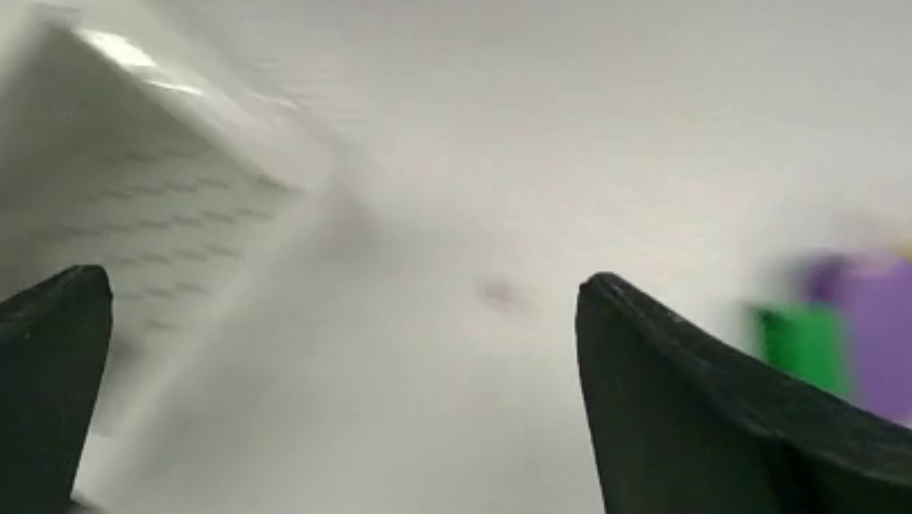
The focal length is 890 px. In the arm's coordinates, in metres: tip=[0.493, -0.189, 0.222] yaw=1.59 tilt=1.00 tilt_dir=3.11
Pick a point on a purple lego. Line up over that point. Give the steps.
Purple lego: at (879, 293)
Spot straight below the gripper: (316, 292)
Offset right in the image ~ 0.202 m
Offset up in the image ~ -0.001 m
Image right, in the arm's axes = (cos(yaw), sin(yaw)) = (cos(1.59), sin(1.59)) = (-0.019, 1.000)
Image up, in the arm's axes = (-sin(yaw), cos(yaw)) = (-1.000, -0.019)
Move = offset right * image right + offset up * image up = 0.202 * (-0.019, 1.000) + (-0.001) * (-1.000, -0.019) = (-0.003, 0.202) m
Goal = tip + move = (0.493, -0.189) + (-0.003, 0.202) = (0.490, 0.013) m
Length of the move = sqrt((-0.003)**2 + 0.202**2) = 0.202 m
Lined up before the move (within 0.02 m)? 0.202 >= 0.02, so no
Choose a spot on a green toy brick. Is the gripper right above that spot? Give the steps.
Green toy brick: at (802, 345)
Spot straight below the gripper: (316, 292)
Offset right in the image ~ 0.173 m
Offset up in the image ~ -0.019 m
Image right, in the arm's axes = (cos(yaw), sin(yaw)) = (cos(1.59), sin(1.59)) = (-0.019, 1.000)
Image up, in the arm's axes = (-sin(yaw), cos(yaw)) = (-1.000, -0.019)
Move = offset right * image right + offset up * image up = 0.173 * (-0.019, 1.000) + (-0.019) * (-1.000, -0.019) = (0.016, 0.173) m
Goal = tip + move = (0.493, -0.189) + (0.016, 0.173) = (0.509, -0.016) m
Length of the move = sqrt(0.016**2 + 0.173**2) = 0.174 m
Lined up (within 0.02 m)? 0.174 >= 0.02, so no
